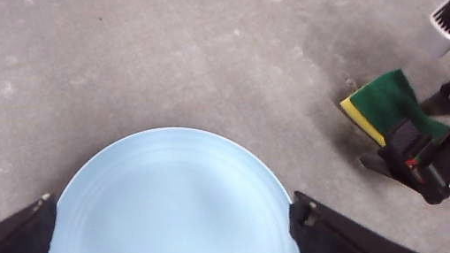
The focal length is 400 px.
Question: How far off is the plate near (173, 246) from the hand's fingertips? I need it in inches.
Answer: The plate lies roughly 8.5 inches from the fingertips.

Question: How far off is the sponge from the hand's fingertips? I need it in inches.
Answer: The sponge lies roughly 12.7 inches from the fingertips.

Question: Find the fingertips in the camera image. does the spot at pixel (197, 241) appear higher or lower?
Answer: In the camera image, the spot at pixel (197, 241) appears lower than the fingertips.

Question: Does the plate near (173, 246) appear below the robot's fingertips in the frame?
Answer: Yes.

